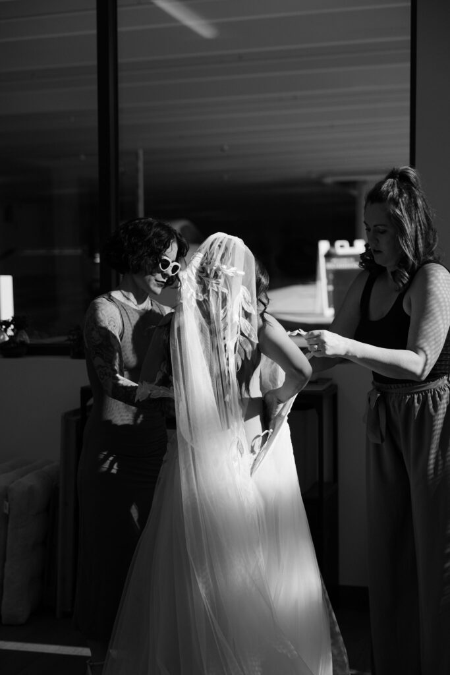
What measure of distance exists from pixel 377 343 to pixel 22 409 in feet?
6.86

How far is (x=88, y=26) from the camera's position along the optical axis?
412 cm

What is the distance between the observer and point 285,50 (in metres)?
3.96

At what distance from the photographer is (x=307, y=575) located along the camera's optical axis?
2100 millimetres

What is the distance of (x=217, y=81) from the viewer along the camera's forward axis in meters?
4.18

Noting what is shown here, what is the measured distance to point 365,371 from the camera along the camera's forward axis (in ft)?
11.0

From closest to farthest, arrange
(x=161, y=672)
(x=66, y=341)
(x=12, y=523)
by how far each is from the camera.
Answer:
(x=161, y=672) < (x=12, y=523) < (x=66, y=341)

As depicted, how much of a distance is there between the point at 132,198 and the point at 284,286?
99 cm

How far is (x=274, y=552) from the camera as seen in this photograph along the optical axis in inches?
81.7

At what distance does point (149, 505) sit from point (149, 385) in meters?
0.48

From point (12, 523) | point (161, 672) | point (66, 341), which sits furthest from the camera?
point (66, 341)

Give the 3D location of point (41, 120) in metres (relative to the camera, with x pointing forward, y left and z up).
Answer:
(4.54, 1.11, 1.31)

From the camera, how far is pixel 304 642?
203 centimetres

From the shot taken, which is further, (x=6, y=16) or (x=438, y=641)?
(x=6, y=16)

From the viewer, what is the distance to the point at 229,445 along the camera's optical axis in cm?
204

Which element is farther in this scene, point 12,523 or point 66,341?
point 66,341

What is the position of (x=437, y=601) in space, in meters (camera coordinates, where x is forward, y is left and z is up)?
(2.09, -0.59, -0.73)

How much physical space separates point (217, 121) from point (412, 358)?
2710mm

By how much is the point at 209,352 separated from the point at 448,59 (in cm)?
190

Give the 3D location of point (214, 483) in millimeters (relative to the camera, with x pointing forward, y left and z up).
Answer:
(2016, 28, -392)

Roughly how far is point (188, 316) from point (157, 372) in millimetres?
225

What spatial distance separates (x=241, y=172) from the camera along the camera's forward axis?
14.5 feet
